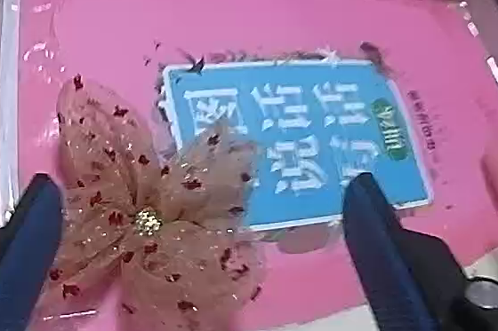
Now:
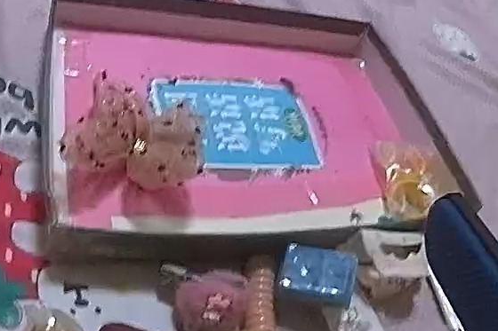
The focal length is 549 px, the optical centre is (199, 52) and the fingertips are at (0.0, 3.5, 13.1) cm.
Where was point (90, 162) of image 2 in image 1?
[63, 255]
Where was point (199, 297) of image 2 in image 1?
out of view
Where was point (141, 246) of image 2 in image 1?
out of view
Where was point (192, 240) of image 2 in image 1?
out of view
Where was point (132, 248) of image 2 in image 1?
out of view
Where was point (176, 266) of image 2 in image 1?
out of view
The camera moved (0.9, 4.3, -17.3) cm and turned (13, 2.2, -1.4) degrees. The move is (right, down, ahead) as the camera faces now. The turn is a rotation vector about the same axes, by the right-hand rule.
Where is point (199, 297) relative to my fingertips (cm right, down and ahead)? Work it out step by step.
In image 1: out of view, so can't triangulate
Depth by eye ≈ 26.1 cm
Right of the camera ≈ 0.0 cm
Down from the camera ≈ 12.5 cm
From the fingertips = (right, down, depth) - fingertips = (0.0, 12.5, 26.1) - (0.0, 3.5, 13.1) = (0.0, 9.0, 13.0) cm
Is that point where the fingertips would close? no
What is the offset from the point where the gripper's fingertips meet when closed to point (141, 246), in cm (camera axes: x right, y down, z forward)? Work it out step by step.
In image 1: out of view, so can't triangulate
Depth by eye ≈ 28.0 cm
Right of the camera ≈ -3.1 cm
Down from the camera ≈ 10.4 cm
From the fingertips = (right, down, depth) - fingertips = (-3.1, 10.4, 28.0) - (0.0, 3.5, 13.1) = (-3.1, 6.9, 14.9) cm
Is that point where the fingertips would close? no
